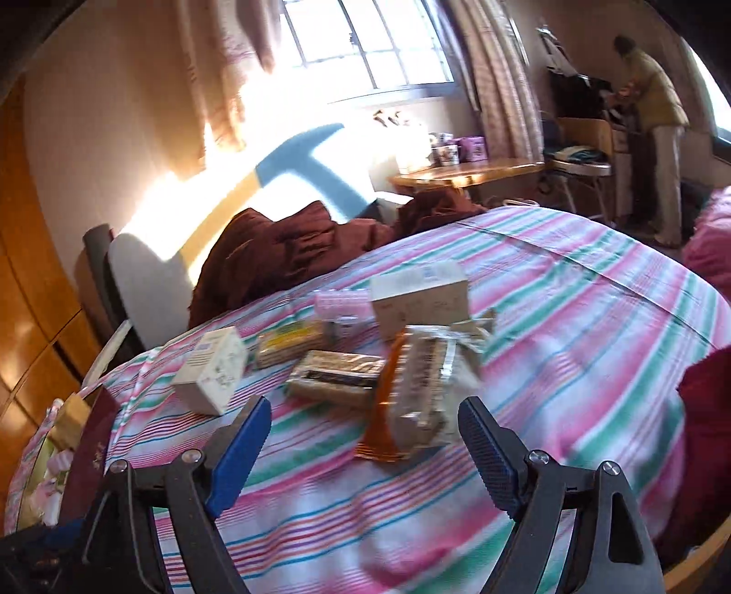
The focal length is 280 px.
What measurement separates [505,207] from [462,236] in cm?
19.6

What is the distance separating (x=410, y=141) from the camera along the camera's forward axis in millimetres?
1065

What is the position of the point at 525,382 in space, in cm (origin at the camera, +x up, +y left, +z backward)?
(-4.9, -12.8, -19.4)

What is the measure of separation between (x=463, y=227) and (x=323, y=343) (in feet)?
1.174

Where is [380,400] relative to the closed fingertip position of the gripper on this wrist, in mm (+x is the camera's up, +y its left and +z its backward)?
(-19, -10, -60)

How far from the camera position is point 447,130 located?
1.169m

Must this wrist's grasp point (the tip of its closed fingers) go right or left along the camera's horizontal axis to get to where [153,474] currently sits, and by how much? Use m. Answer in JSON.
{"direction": "left", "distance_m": 0.066}

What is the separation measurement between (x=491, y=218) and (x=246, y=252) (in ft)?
1.531

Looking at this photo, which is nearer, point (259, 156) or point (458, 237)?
point (458, 237)

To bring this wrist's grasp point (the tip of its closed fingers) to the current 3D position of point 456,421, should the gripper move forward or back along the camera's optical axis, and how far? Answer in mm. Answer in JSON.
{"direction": "forward", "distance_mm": 21}

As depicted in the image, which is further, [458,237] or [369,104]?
[369,104]

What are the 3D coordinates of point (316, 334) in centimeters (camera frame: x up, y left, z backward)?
(-1.5, 5.3, -31.2)

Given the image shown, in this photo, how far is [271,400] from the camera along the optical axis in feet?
0.875

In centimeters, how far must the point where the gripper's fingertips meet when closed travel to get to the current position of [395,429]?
5.5

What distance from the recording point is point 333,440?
0.208m

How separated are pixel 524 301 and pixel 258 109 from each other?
3.752ft

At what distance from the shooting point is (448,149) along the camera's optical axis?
1080mm

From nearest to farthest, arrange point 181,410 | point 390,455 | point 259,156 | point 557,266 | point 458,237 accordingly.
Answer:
point 390,455, point 181,410, point 557,266, point 458,237, point 259,156

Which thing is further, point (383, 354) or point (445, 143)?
point (445, 143)

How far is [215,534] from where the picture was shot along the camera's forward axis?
44 mm

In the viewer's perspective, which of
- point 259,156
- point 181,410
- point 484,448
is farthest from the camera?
point 259,156

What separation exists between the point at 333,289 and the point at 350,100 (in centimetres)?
120.6

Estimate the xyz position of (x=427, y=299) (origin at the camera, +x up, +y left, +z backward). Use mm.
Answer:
(21, -61, -266)

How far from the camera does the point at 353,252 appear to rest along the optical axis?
49.5 cm

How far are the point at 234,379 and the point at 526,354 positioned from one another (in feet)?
1.004

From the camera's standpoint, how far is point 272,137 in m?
0.896

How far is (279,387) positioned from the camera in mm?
279
